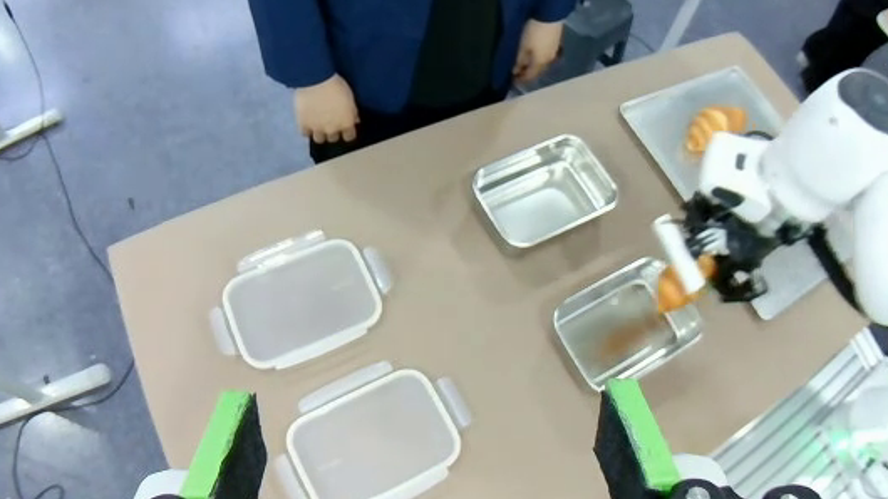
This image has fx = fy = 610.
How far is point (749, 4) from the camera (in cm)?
246.9
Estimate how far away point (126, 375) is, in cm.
154.4
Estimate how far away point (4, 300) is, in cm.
159.5
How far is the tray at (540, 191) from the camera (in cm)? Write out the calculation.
Actual size ≈ 12.7 cm
Edges: (526, 149), (564, 231)
Size in the image = √((564 - 526)² + (231 - 149)²) = 90 px
Distance from the camera = focal length × actual size / size in the image = 610 × 12.7 / 90 = 86.1 cm
